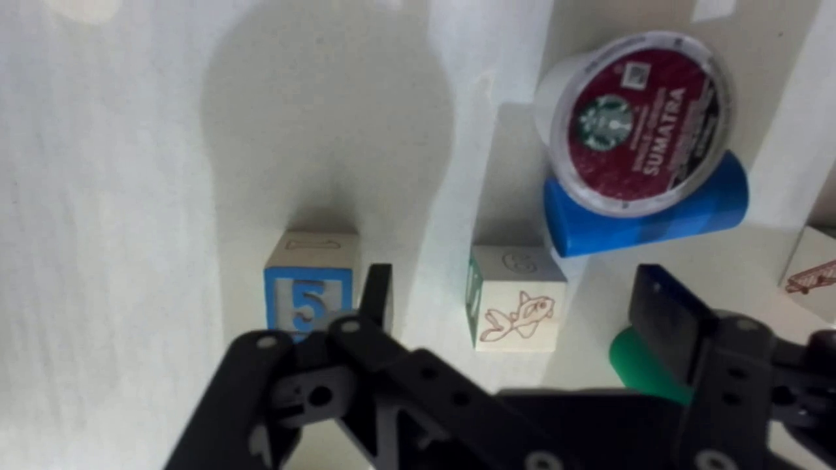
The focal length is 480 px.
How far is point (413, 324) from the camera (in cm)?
20.2
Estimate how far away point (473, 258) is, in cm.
18.1
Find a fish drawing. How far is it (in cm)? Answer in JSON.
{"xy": [519, 313], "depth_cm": 16.8}
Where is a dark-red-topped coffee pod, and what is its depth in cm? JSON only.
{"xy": [646, 124], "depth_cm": 12.7}
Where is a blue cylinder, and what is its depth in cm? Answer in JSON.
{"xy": [692, 209], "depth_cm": 15.3}
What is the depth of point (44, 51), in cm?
15.6
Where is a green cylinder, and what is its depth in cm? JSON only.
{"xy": [643, 365], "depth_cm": 19.0}
